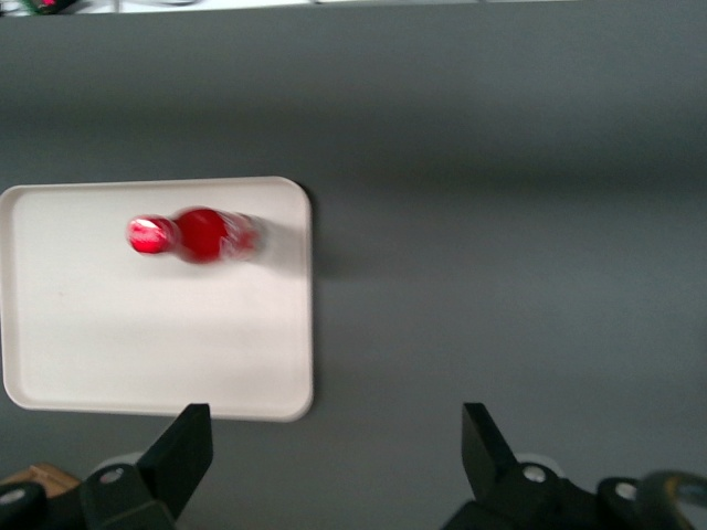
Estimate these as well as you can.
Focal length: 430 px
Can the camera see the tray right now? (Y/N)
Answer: Y
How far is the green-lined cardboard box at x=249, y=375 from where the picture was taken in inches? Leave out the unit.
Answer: Green-lined cardboard box not found
